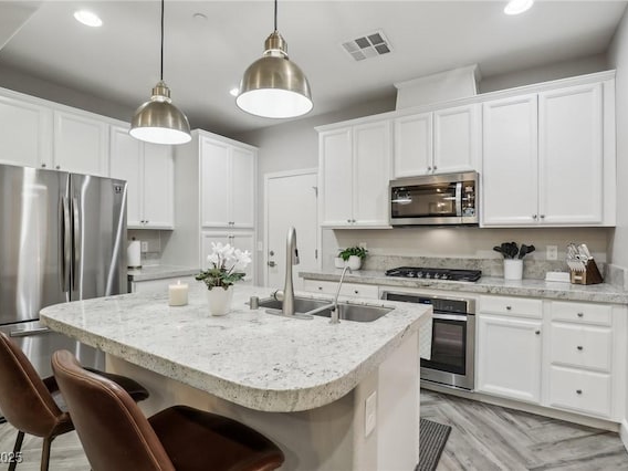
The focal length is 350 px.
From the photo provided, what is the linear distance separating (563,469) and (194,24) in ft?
12.2

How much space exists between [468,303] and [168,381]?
86.7 inches

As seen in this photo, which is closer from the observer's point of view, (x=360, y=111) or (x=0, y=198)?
(x=0, y=198)

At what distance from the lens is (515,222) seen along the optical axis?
289 centimetres

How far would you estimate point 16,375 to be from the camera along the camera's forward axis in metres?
1.23

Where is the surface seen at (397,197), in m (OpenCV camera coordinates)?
(0.81, -0.37, 3.38)

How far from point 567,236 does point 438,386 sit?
168cm

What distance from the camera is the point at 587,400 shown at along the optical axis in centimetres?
237

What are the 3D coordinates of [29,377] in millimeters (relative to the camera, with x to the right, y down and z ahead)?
(-1016, 507, 1248)

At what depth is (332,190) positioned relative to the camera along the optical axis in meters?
3.82

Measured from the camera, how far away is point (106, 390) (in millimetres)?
778

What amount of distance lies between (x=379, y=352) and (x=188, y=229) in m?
3.46

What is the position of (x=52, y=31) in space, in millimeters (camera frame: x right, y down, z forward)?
(-1950, -1522, 2608)

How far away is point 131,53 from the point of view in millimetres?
2932

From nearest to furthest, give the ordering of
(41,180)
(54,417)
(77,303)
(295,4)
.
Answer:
(54,417) → (77,303) → (295,4) → (41,180)

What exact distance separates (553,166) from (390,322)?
2.24 m

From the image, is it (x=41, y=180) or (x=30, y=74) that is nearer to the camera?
(x=41, y=180)

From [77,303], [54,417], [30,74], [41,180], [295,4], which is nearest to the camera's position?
[54,417]

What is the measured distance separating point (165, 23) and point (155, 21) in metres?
0.07

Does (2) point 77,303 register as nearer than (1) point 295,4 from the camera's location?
Yes

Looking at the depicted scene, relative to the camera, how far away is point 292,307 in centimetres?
161

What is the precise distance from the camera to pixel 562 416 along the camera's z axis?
8.26ft

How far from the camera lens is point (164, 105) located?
1.95 metres
